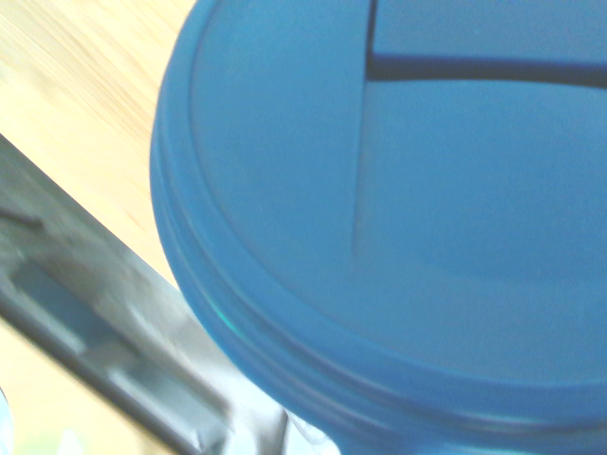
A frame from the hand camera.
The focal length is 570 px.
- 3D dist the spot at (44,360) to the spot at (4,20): 30.3 centimeters
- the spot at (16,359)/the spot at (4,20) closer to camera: the spot at (4,20)
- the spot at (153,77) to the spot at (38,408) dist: 32.8 centimeters
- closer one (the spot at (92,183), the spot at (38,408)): the spot at (92,183)
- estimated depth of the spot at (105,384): 55.5 centimeters
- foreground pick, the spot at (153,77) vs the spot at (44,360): the spot at (153,77)
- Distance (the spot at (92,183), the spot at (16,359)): 23.4 centimeters
